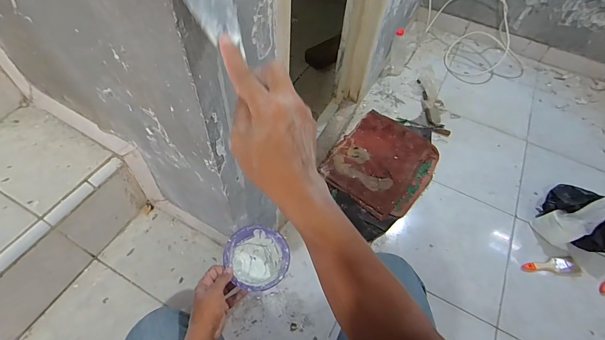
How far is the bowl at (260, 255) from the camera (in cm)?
64.4
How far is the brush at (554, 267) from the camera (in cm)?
97.3
